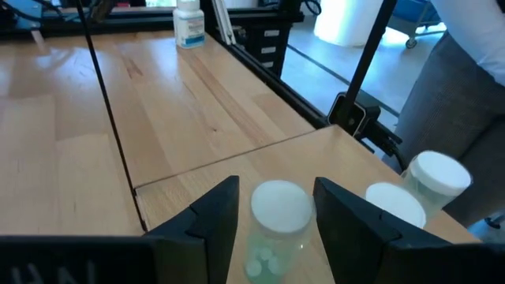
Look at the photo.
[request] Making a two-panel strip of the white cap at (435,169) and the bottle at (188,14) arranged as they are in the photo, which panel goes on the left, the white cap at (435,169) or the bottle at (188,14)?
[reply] the bottle
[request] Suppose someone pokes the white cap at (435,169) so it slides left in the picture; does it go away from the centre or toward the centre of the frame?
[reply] toward the centre
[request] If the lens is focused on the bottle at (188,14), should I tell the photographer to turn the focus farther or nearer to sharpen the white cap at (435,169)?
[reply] nearer
